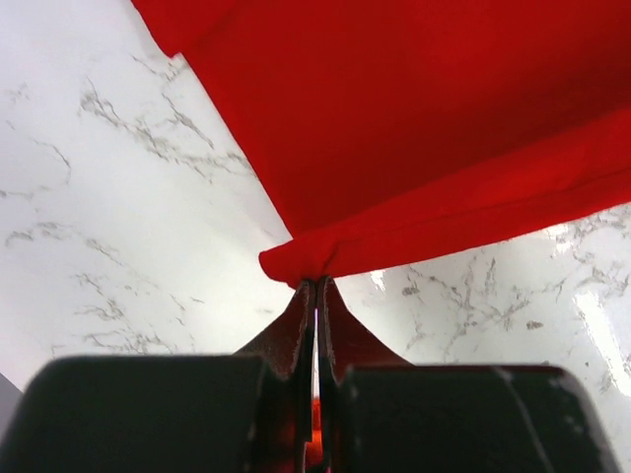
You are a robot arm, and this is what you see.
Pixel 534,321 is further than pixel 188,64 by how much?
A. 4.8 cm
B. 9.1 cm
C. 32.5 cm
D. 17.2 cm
A
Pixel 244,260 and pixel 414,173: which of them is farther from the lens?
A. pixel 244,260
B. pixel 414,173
A
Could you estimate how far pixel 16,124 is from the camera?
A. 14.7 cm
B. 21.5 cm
B
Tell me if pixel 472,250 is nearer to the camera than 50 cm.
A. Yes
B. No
A
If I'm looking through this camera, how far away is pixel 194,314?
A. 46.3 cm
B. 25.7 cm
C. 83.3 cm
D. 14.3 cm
B
